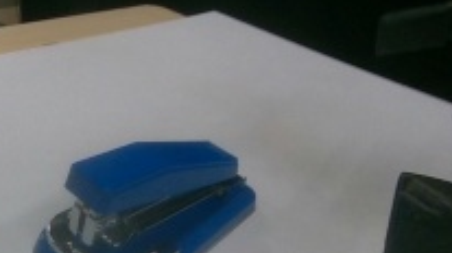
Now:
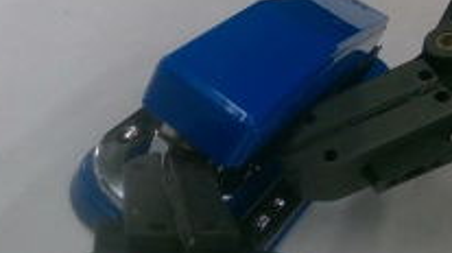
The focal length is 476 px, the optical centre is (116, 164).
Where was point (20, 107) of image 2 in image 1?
[11, 204]
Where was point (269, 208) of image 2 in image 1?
out of view
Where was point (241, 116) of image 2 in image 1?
[106, 192]
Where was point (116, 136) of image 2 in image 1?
[62, 216]
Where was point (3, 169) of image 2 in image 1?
out of view
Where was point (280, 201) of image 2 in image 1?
out of view
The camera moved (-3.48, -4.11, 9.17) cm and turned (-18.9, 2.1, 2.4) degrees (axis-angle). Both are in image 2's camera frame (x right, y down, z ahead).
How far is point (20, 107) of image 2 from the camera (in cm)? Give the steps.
Match in image 1: (11, 204)
Lens distortion: small
Corrected for the turn = (11, 204) rotated by (18.9, -2.1, -2.4) degrees = (-12, 49)
Shift in y = 49 - 107 = -58 px
Pixels from centre = 49 - 164 = -115 px
Depth = (focal length × move down - pixels from centre × move ahead) / shift = (476 × (-4.11) - (-115) × 9.17) / (-58) = (-1956.36 - (-1054.55)) / (-58) = -901.81 / (-58) = 15.5 cm
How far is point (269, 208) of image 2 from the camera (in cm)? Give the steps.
Match in image 1: out of view, so can't triangulate
Depth by eye ≈ 12.6 cm
